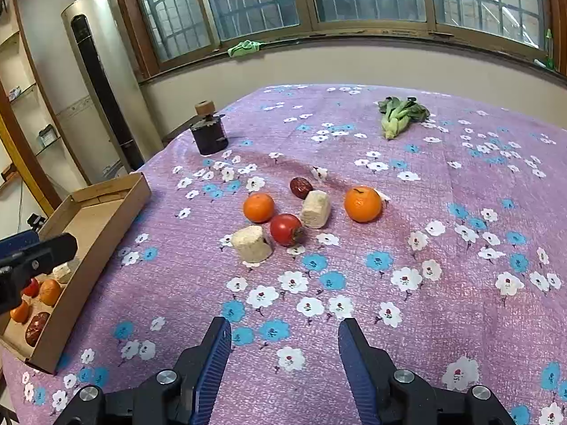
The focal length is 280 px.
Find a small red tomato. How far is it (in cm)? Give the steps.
Position in the image: (286, 228)
Edges: (286, 213), (286, 246)
Size in pixels = 246 - 213 = 33 px
Actual size ≈ 2.9 cm
Distance from the camera = focal length × actual size / size in pixels = 280 × 2.9 / 33 = 24.6 cm
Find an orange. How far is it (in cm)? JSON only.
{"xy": [363, 204], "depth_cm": 24.6}
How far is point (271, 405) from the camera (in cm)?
16.3
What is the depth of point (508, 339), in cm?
14.4
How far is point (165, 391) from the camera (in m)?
0.07
